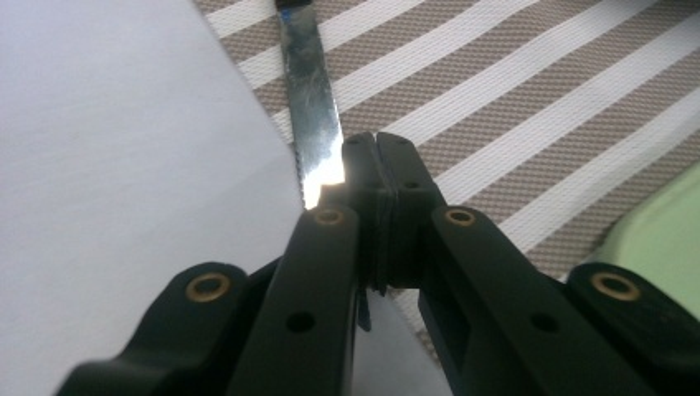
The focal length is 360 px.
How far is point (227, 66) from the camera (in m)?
0.119
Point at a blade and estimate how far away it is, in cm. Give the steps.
Location: (311, 116)
Endpoints: (287, 104), (331, 99)
Size in the image = sqrt((331 - 287)^2 + (104 - 99)^2) = 44 px
Real size: about 1.4 cm
Depth = focal length * real size / size in the image = 360 * 1.4 / 44 = 11.5 cm
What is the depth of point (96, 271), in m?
0.102
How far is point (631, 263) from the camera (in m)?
0.104
